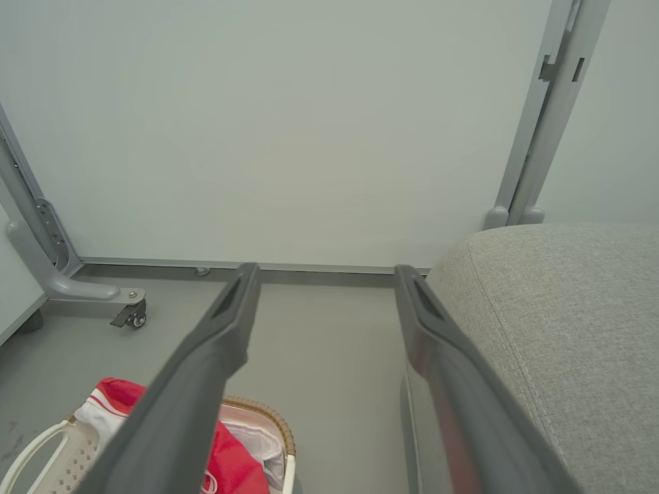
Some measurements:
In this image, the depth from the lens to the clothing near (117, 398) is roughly 411 millimeters.
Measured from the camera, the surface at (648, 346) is 244 millimeters away.
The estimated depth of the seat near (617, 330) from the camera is 260 millimeters.
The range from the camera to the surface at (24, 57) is 547 millimeters.
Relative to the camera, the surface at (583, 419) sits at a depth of 218 millimeters.
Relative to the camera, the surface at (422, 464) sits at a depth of 376 millimeters.
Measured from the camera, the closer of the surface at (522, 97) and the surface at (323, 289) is the surface at (522, 97).
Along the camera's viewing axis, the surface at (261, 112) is 598 millimeters out.
